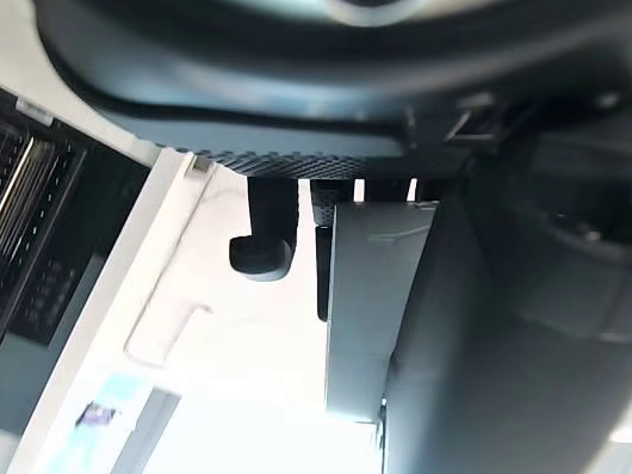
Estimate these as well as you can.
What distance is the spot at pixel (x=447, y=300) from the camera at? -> 53 mm.
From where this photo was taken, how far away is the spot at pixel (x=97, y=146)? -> 698 mm.
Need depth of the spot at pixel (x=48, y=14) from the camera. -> 47 mm.
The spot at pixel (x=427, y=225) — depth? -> 103 mm.
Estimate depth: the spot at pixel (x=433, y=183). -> 115 mm.
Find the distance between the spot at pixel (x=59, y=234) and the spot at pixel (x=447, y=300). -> 819 mm.
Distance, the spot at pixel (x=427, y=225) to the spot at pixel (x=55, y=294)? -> 814 mm.
